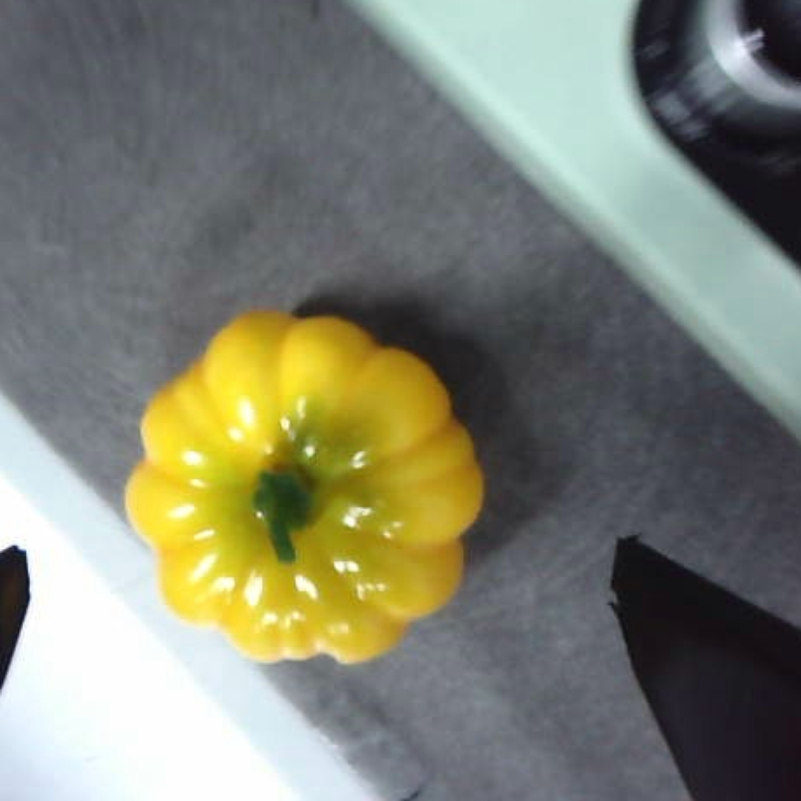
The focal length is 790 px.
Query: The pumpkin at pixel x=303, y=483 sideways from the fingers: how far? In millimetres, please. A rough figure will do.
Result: 4 millimeters to the left
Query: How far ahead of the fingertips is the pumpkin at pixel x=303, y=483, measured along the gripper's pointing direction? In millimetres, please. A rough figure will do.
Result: about 45 millimeters
